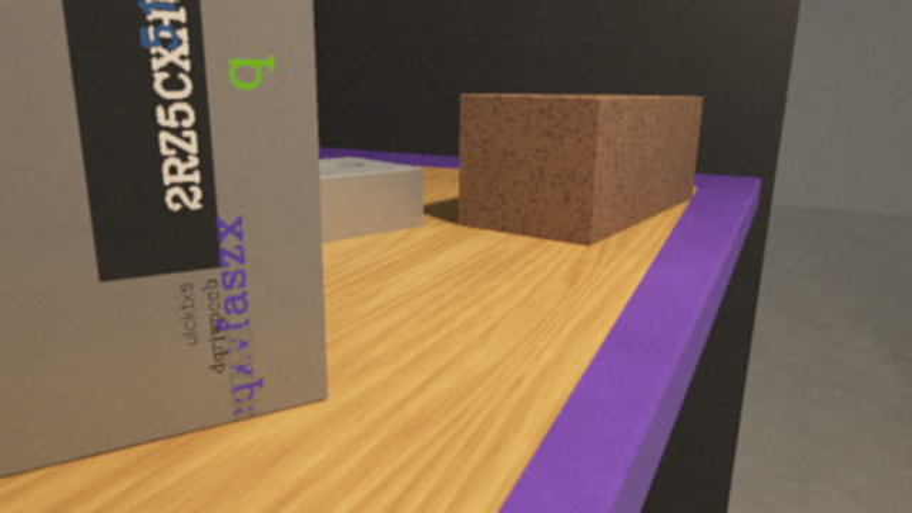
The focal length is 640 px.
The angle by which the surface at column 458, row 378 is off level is 0 deg.
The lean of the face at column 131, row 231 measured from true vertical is 0 deg.
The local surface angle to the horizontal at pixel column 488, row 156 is 90 deg.
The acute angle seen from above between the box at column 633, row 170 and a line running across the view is 55 deg.
